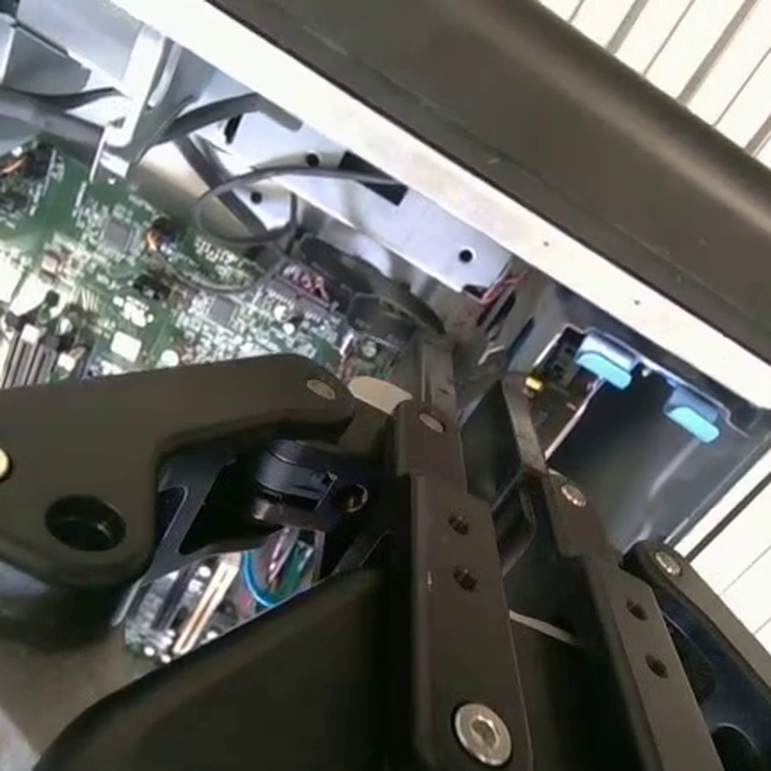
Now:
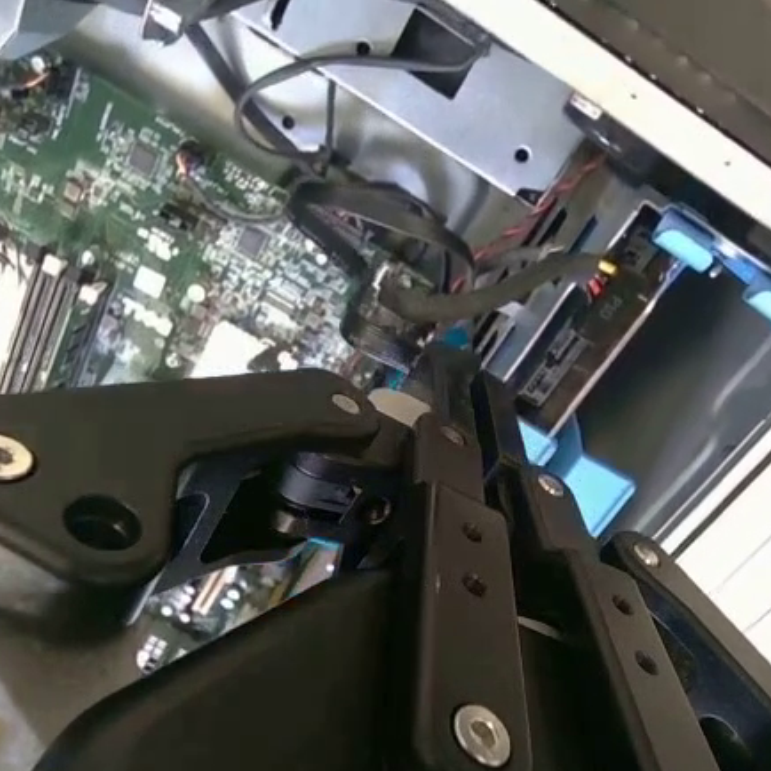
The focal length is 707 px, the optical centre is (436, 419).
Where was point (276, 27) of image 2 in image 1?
[230, 141]
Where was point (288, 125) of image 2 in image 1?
[256, 200]
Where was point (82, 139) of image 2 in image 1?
[59, 214]
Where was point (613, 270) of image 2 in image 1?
[539, 387]
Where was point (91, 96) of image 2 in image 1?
[66, 176]
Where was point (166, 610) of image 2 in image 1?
[148, 650]
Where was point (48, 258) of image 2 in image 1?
[27, 327]
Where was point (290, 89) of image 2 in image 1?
hidden
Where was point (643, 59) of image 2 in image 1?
[554, 213]
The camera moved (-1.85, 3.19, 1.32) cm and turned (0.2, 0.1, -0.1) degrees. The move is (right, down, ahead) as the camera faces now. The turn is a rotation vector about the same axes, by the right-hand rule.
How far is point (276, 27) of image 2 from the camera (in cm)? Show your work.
Same point in image 1: (230, 141)
Lens distortion: small
Without the rotation = (230, 141) rotated by (-0.2, -0.1, 0.1) degrees = (229, 143)
Shift in y = 143 - 27 = 116 px
Pixels from centre = 143 - 419 = -276 px
Depth = (focal length * move down - pixels from centre * move ahead) / shift = (707 * 3.19 - (-276) * 1.32) / 116 = (2255.33 - (-364.32)) / 116 = 2619.65 / 116 = 22.6 cm
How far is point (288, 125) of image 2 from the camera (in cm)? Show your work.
Same point in image 1: (256, 200)
Lens distortion: small
Without the rotation = (256, 200) rotated by (-0.2, -0.1, 0.1) degrees = (255, 202)
Shift in y = 202 - 125 = 77 px
Pixels from centre = 202 - 419 = -217 px
Depth = (focal length * move down - pixels from centre * move ahead) / shift = (707 * 3.19 - (-217) * 1.32) / 77 = (2255.33 - (-286.44)) / 77 = 2541.77 / 77 = 33.0 cm
